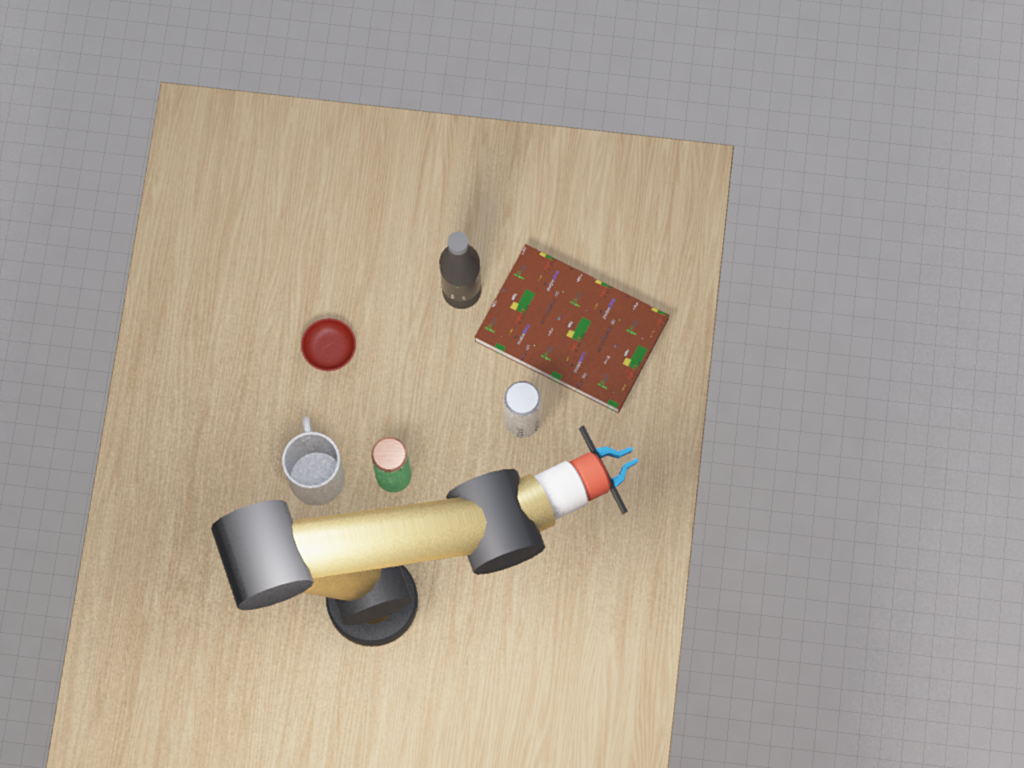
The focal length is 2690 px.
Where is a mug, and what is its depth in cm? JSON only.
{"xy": [313, 467], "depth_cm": 401.2}
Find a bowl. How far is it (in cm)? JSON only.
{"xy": [328, 344], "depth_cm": 406.4}
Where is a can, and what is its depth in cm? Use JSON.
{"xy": [391, 464], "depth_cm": 387.8}
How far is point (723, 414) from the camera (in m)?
4.758
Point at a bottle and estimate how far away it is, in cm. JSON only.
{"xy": [460, 272], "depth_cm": 393.2}
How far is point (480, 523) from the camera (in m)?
3.552
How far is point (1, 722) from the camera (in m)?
4.618
